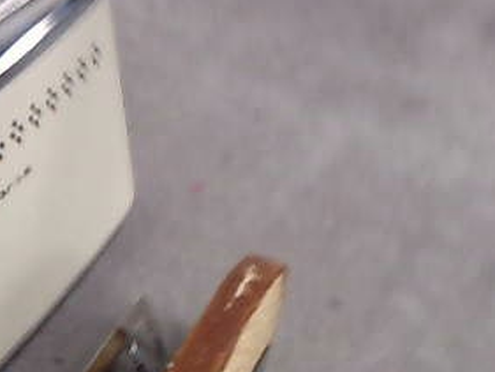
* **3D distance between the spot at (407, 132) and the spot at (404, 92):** 5 cm
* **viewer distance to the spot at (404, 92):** 63 cm
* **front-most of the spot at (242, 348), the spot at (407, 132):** The spot at (242, 348)
